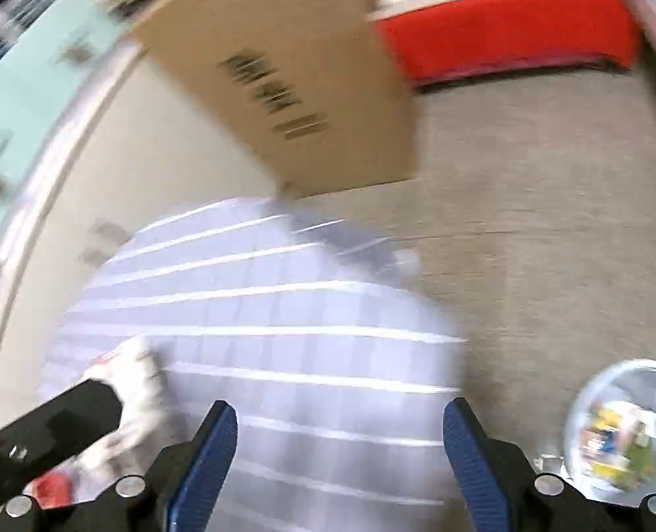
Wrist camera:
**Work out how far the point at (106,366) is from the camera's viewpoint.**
Depth: 339 mm.

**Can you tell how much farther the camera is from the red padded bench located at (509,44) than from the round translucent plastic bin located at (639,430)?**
Depth difference is 495 mm.

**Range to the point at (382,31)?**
I'd say 1138 mm.

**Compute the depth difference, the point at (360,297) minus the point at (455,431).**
Around 175 mm deeper.

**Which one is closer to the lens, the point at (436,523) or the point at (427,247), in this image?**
The point at (436,523), I think.

